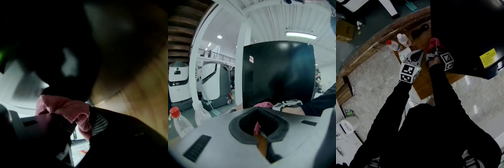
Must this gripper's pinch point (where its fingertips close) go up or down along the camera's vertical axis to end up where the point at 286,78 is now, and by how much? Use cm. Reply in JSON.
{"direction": "up", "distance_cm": 7.5}

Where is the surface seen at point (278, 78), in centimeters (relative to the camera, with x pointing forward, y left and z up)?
(20.5, -11.8, 2.3)

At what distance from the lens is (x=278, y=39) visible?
5.417 ft

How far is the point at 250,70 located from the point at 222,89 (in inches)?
45.07

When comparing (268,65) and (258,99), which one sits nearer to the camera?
(268,65)

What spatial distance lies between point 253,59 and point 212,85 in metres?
1.065

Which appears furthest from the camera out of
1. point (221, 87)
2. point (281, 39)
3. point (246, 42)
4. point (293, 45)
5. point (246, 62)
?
point (281, 39)

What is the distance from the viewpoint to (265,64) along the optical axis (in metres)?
0.220

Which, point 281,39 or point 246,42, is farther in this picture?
point 281,39

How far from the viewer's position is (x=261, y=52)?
0.713 ft

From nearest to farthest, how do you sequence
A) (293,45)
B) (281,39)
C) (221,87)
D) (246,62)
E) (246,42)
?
1. (293,45)
2. (246,62)
3. (246,42)
4. (221,87)
5. (281,39)

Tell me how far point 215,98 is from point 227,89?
36.5 centimetres

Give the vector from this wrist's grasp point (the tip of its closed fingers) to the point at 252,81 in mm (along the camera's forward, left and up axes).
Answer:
(155, 17, 65)

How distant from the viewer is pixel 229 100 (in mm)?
1307

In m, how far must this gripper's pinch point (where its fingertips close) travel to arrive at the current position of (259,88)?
0.146

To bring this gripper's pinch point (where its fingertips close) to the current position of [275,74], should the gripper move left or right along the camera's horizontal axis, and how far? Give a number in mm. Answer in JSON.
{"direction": "right", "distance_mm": 90}

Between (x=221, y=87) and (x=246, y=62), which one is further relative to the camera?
(x=221, y=87)

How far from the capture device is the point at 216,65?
0.866m

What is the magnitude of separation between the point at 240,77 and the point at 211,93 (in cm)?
77.0

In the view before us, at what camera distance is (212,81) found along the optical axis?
0.868 meters

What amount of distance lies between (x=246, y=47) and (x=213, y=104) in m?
1.335

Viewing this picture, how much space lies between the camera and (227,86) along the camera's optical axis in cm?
122.3

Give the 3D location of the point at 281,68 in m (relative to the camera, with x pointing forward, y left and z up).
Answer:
(0.192, -0.128, 0.071)

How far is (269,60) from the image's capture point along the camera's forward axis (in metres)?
0.208

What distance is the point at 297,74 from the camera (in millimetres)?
163

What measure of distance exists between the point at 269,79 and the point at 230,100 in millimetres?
1406

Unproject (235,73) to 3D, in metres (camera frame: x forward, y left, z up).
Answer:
(1.211, 0.412, 0.259)
